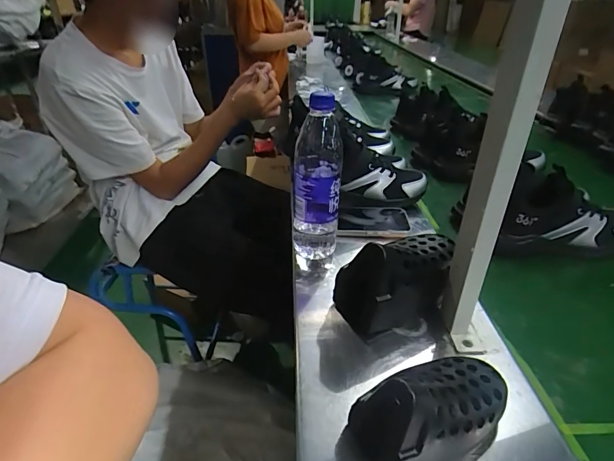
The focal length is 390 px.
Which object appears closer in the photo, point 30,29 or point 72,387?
point 72,387

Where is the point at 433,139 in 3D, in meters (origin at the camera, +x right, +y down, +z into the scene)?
(0.275, -0.197, 0.852)

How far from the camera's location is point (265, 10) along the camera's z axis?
6.328 ft

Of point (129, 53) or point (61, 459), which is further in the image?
point (129, 53)

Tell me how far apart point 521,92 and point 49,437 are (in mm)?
365

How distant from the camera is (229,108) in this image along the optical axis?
919 mm

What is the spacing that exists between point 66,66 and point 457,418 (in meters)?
0.870

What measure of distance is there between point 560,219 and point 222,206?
0.719m

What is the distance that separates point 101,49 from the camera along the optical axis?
0.815 metres

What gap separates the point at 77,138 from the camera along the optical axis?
815 millimetres

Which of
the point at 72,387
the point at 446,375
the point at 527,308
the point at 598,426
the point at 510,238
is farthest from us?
the point at 510,238

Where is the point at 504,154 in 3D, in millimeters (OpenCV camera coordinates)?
(170, -66, 340)

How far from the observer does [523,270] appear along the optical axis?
60.2 cm

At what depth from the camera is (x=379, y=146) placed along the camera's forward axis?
0.832 m

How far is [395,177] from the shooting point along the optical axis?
68.3cm

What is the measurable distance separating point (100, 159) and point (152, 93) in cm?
22.3

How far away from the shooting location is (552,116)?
105.2 centimetres

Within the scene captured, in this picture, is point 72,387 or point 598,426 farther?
point 598,426

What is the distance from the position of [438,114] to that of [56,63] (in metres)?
0.788

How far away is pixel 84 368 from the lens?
0.184 m

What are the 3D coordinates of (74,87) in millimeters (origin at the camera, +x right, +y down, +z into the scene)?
(-445, -273, 754)

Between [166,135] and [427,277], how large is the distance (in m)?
0.760

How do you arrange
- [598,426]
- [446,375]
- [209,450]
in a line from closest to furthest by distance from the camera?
[446,375], [598,426], [209,450]
